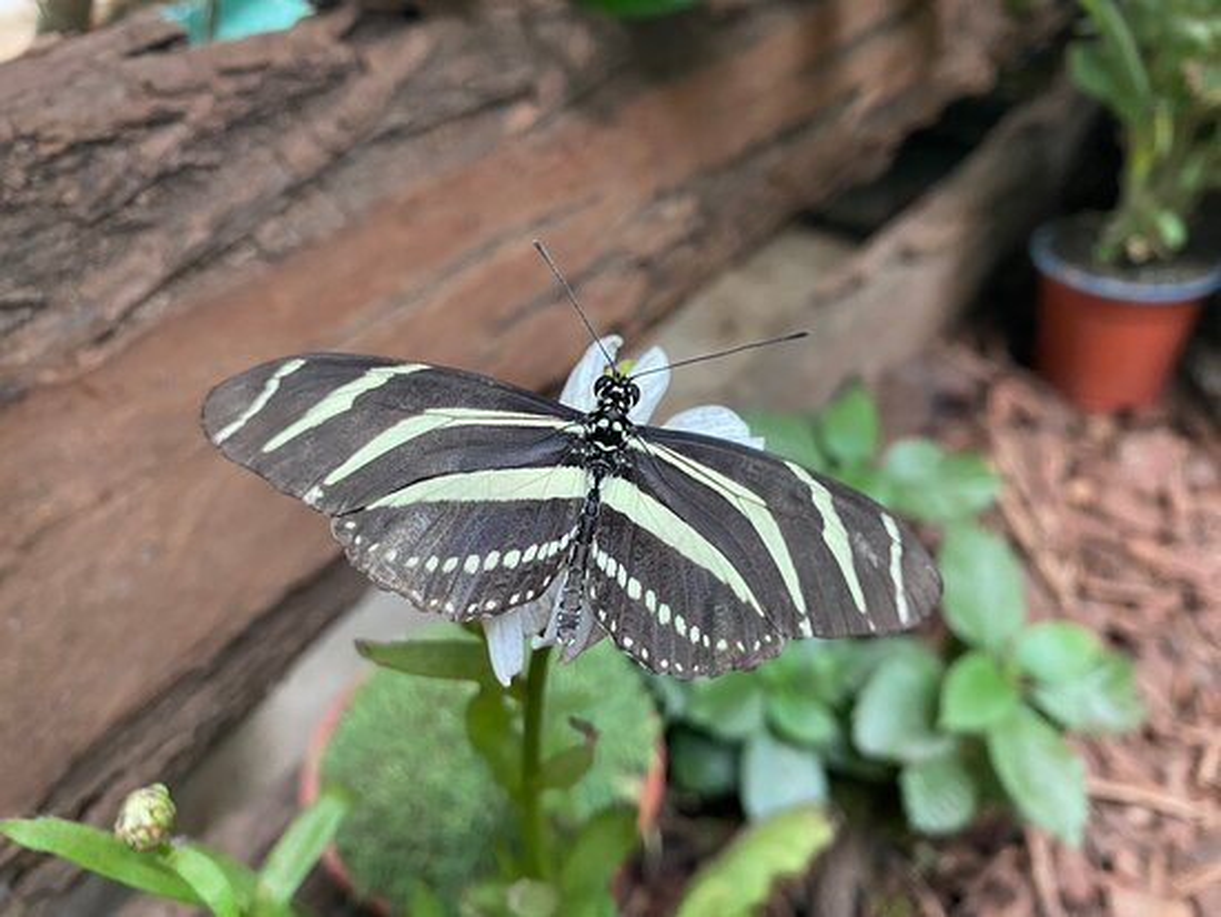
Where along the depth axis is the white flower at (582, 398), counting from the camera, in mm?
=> Roughly 212 mm from the viewpoint.
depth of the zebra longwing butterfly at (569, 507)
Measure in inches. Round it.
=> Roughly 8 in from the viewpoint.
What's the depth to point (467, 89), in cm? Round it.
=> Approximately 29 cm.
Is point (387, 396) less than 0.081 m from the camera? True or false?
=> False.
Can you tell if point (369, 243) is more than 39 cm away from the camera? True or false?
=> False.
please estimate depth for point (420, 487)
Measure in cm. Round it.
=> Somewhere near 19 cm.
